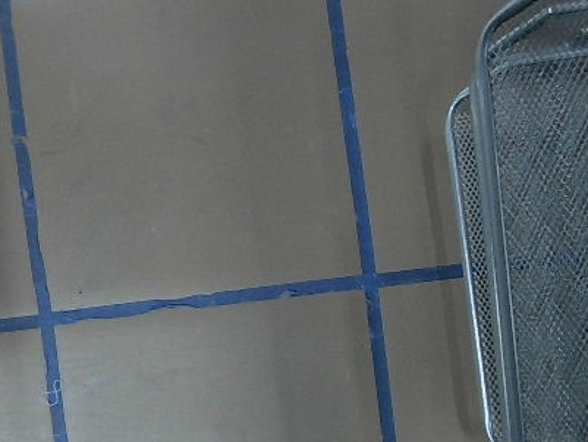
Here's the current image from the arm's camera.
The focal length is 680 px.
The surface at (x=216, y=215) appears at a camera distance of 48.9 centimeters.
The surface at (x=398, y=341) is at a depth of 47.6 centimeters.
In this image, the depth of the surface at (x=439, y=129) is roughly 47.8 centimeters.
